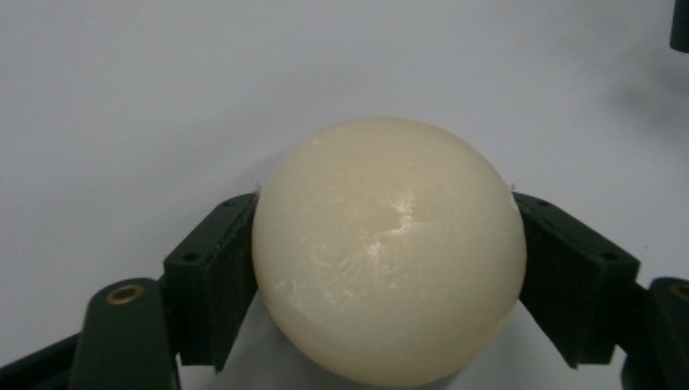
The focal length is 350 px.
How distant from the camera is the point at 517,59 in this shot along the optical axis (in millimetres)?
158

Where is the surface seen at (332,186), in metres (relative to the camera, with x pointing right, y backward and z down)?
(-0.003, -0.078, -0.002)

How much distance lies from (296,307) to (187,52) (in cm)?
13.0

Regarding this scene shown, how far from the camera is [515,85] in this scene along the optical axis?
0.493 feet

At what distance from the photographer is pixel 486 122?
0.460ft

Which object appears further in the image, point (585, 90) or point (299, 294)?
point (585, 90)

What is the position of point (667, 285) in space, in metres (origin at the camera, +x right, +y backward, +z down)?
(0.058, -0.063, 0.016)

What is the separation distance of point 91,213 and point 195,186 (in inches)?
1.32

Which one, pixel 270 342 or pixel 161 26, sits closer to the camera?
pixel 270 342

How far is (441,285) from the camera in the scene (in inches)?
2.70

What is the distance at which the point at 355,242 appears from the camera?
72 mm

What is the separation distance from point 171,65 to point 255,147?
0.184 feet

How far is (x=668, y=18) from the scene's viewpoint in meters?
0.176

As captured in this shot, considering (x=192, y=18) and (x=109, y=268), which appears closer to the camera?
(x=109, y=268)

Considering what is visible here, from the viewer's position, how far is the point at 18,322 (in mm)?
99

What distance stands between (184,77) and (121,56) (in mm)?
31

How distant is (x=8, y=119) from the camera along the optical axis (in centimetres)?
13.0

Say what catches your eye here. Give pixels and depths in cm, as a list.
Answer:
- cream-coloured ball [389,251]: 7.1 cm
